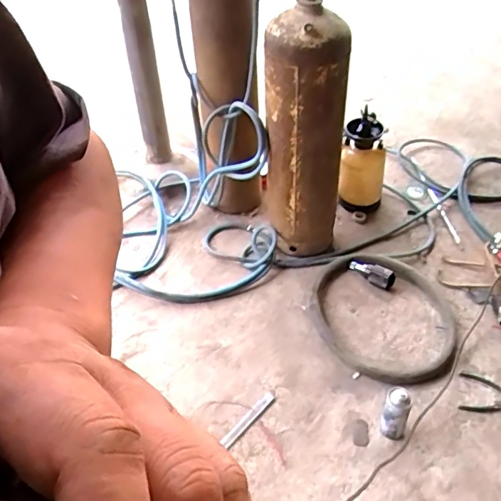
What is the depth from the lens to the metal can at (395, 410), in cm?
139.2
